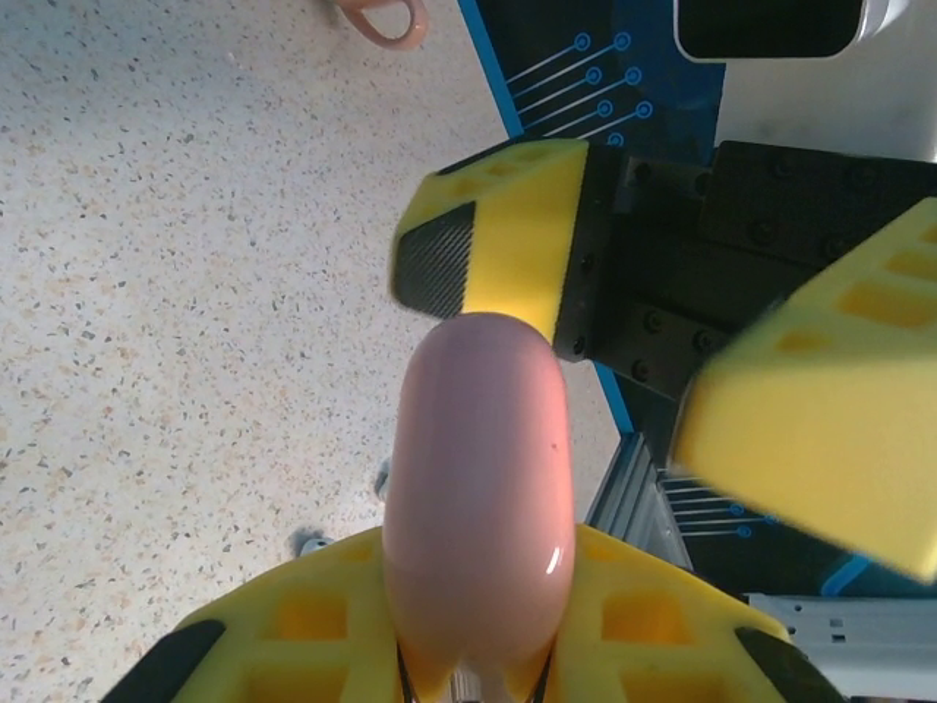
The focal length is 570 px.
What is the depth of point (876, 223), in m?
0.117
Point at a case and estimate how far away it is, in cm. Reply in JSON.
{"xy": [476, 484], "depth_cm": 5.6}
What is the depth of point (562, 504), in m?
0.060
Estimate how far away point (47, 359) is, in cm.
22.3
